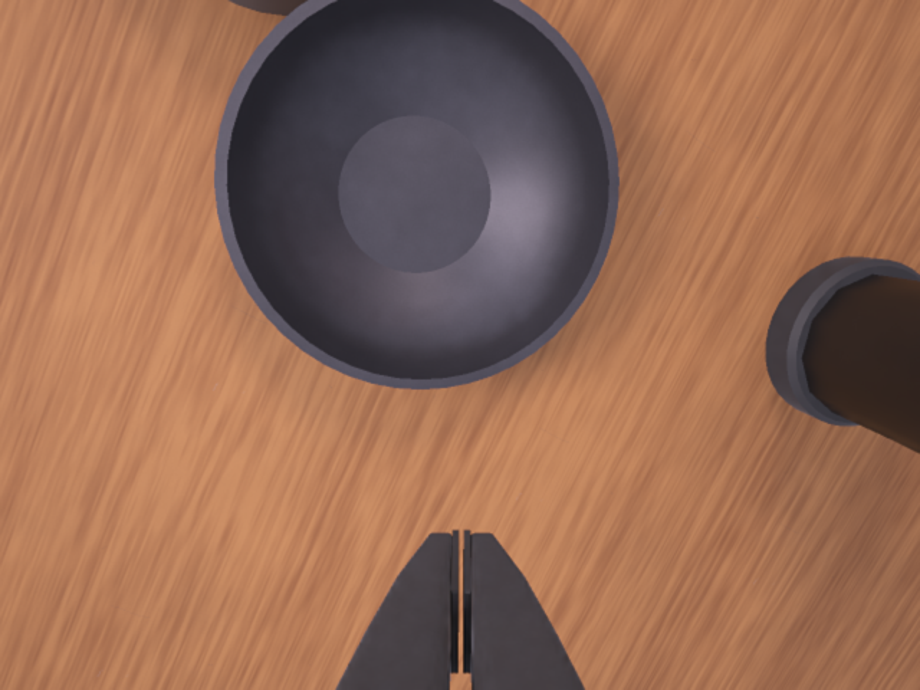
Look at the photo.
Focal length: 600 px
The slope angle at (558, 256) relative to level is 54 degrees.
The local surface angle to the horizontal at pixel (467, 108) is 28 degrees.
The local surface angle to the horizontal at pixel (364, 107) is 28 degrees.
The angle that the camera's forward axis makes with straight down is 17 degrees.
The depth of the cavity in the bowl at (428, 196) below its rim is 46 mm.
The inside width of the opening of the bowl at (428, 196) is 146 mm.
